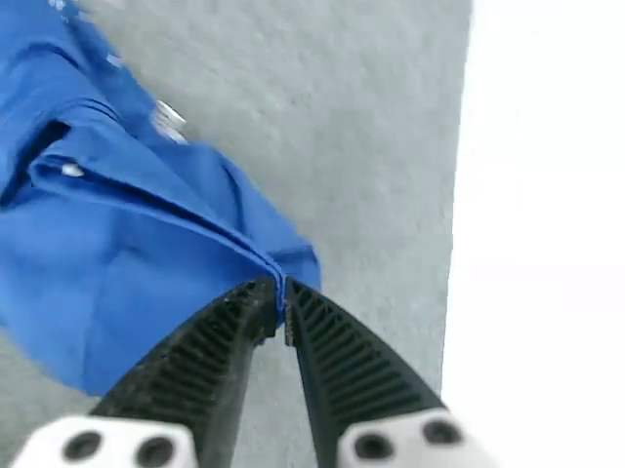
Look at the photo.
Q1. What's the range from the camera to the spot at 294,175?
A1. 36.4 centimeters

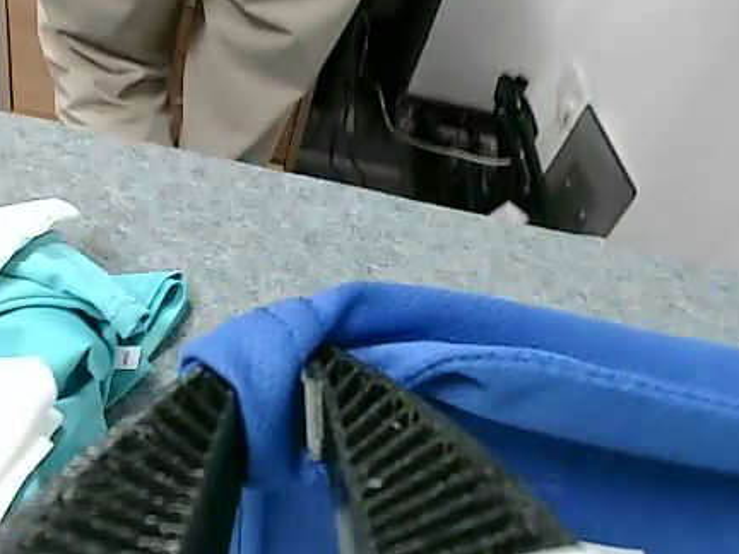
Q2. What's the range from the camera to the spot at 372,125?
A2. 157.1 centimeters

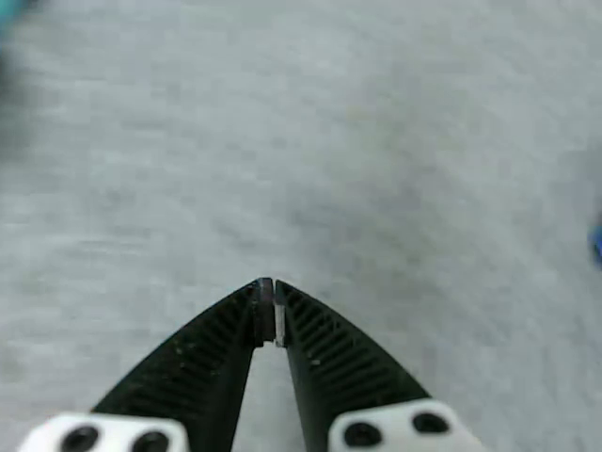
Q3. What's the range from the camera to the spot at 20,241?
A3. 18.5 centimeters

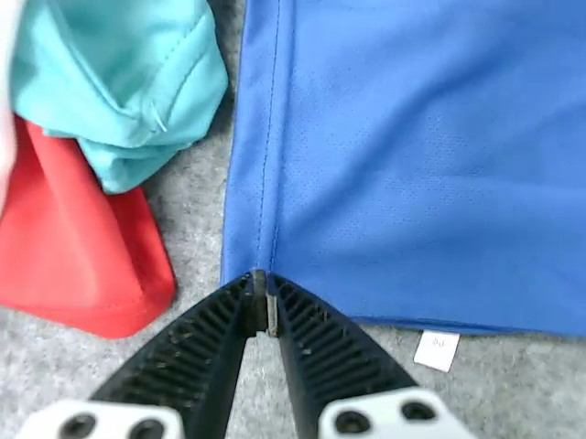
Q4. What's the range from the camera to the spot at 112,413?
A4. 7.2 centimeters

